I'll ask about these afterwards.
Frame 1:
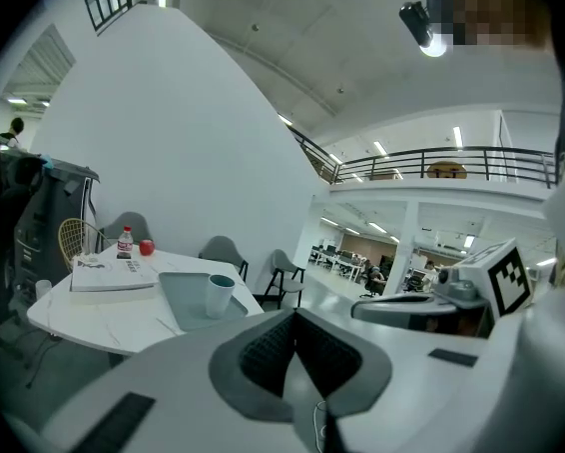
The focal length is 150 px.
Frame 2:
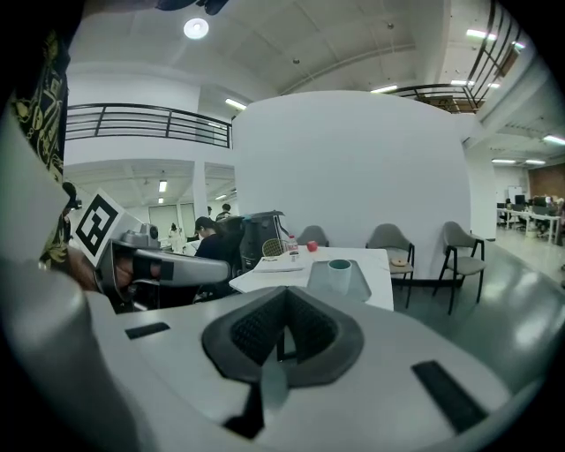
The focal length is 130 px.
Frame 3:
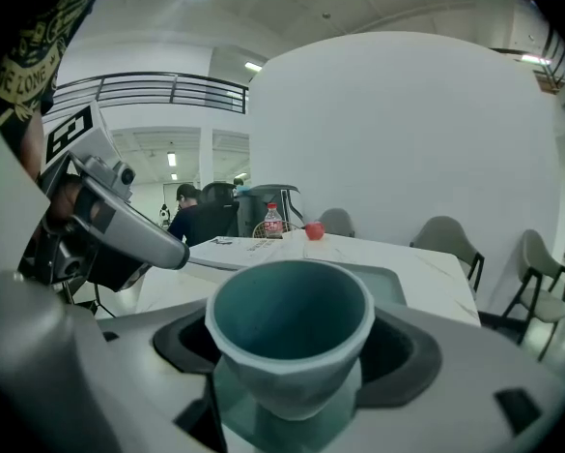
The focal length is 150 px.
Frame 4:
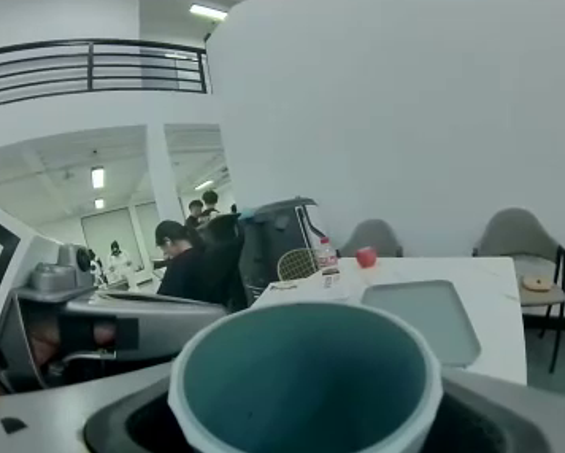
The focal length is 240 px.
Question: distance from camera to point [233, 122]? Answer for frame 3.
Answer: It's about 2.49 m away.

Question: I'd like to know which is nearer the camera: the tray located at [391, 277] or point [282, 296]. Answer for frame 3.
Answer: I'd say point [282, 296].

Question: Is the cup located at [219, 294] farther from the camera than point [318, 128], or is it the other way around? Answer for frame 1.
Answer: point [318, 128]

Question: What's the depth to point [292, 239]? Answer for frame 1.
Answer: 2.15 m, roughly.

